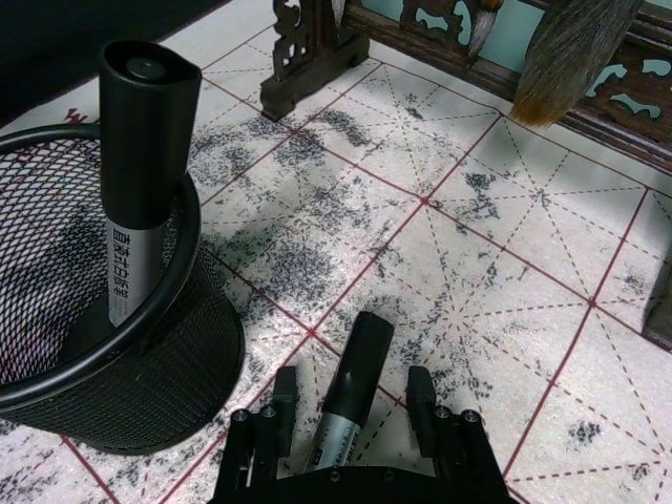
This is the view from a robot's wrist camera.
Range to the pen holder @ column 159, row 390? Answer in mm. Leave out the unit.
130
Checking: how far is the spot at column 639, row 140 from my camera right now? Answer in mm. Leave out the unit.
183
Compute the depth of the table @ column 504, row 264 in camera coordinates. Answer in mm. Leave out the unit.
215
